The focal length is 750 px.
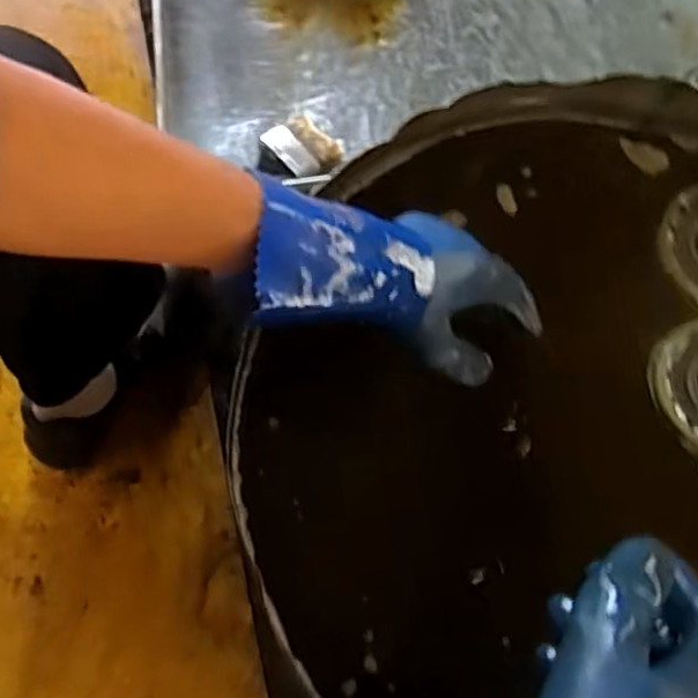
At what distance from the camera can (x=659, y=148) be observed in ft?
2.242

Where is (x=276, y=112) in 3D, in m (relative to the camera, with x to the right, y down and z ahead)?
(-0.089, -0.281, 0.871)

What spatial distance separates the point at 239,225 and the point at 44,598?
610mm

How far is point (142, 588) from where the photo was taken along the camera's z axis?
83.1 centimetres

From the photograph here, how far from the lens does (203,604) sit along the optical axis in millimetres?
836

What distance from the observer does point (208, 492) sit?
2.798 ft

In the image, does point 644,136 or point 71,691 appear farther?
point 71,691

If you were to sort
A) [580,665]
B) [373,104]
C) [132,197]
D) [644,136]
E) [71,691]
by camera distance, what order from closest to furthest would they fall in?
[580,665] < [132,197] < [644,136] < [71,691] < [373,104]

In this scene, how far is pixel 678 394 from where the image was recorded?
0.611 metres

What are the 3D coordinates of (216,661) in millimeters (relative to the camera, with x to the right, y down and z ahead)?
(-148, 339, 823)

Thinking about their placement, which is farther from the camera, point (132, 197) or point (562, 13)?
point (562, 13)

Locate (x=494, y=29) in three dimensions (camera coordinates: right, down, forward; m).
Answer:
(0.180, -0.407, 0.951)

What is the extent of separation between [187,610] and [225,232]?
0.569 m

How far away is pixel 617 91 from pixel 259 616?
64.8 centimetres

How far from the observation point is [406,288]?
17.82 inches

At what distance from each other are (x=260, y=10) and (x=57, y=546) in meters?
0.699

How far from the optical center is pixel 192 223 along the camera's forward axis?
39.2 centimetres

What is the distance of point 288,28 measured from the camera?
927 mm

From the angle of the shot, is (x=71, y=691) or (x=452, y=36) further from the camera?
(x=452, y=36)

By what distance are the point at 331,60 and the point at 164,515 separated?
582mm

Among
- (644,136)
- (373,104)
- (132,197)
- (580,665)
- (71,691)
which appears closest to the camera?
(580,665)

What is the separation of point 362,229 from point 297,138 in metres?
0.445

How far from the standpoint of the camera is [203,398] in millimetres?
899
